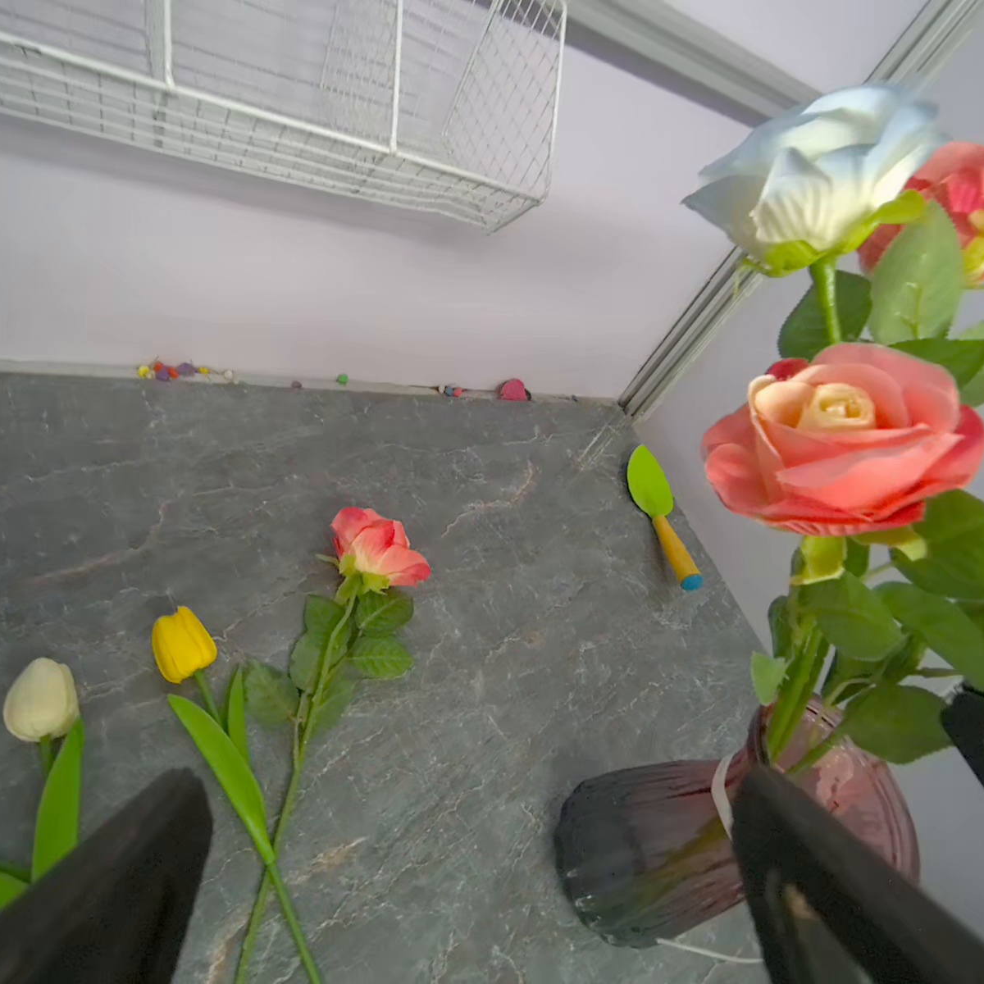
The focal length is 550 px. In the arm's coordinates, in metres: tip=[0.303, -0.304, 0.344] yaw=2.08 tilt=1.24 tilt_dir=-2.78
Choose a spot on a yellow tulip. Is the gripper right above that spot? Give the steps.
Yellow tulip: at (183, 643)
Spot straight below the gripper: (234, 959)
Error right in the image ≈ -0.077 m
Error up in the image ≈ 0.151 m
Image right, in the arm's axes = (cos(yaw), sin(yaw)) = (cos(2.08), sin(2.08)) = (-0.487, 0.873)
Image up, in the arm's axes = (-sin(yaw), cos(yaw)) = (-0.873, -0.487)
Move = error right × image right + error up × image up = -0.077 × (-0.487, 0.873) + 0.151 × (-0.873, -0.487) = (-0.094, -0.141) m
Goal = tip + move = (0.303, -0.304) + (-0.094, -0.141) = (0.209, -0.445) m
Length of the move = √((-0.094)² + (-0.141)²) = 0.169 m
Lined up (within 0.02 m)? 0.169 ≥ 0.02, so no
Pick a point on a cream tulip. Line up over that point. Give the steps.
Cream tulip: at (39, 699)
Spot straight below the gripper: (234, 959)
Error right in the image ≈ -0.143 m
Error up in the image ≈ 0.107 m
Image right, in the arm's axes = (cos(yaw), sin(yaw)) = (cos(2.08), sin(2.08)) = (-0.487, 0.873)
Image up, in the arm's axes = (-sin(yaw), cos(yaw)) = (-0.873, -0.487)
Move = error right × image right + error up × image up = -0.143 × (-0.487, 0.873) + 0.107 × (-0.873, -0.487) = (-0.024, -0.177) m
Goal = tip + move = (0.303, -0.304) + (-0.024, -0.177) = (0.279, -0.481) m
Length of the move = √((-0.024)² + (-0.177)²) = 0.179 m
Lined up to begin with (within 0.02 m)? 0.179 ≥ 0.02, so no
